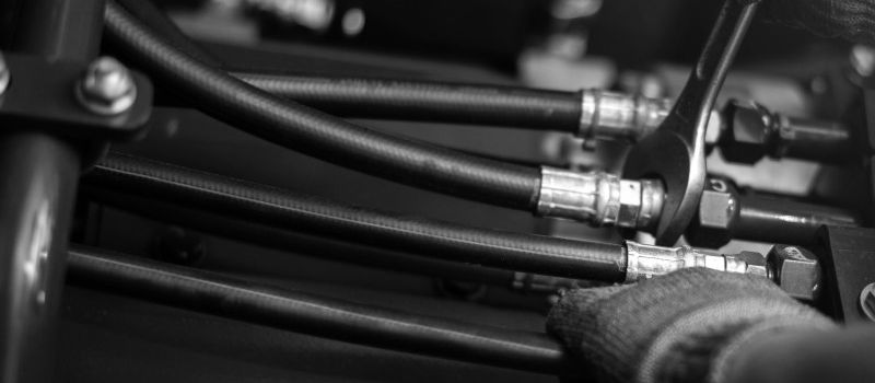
Which one is less deep in the scene, the hose coupling seen at column 686, row 258 or the bolt seen at column 106, row 88?
the bolt
What's the distance between the hex nut seen at column 714, row 215 and the rubber hose seen at column 359, row 223? Answer in cm.
20.2 cm
How far would I have to move to get from the metal pipe seen at column 786, row 220 to the bolt seen at column 106, row 88 in a straight line? Answer in cm.
39.3 cm
Guess the length of the hose coupling seen at column 686, row 258. Answer in cm.
7.3 cm
How far should the jaws open to grab the bolt seen at column 106, row 88? Answer in cm.
2.6 cm
How far is the rubber hose seen at column 359, row 223 from where the picture was taken? Answer in cm.
72.9 cm
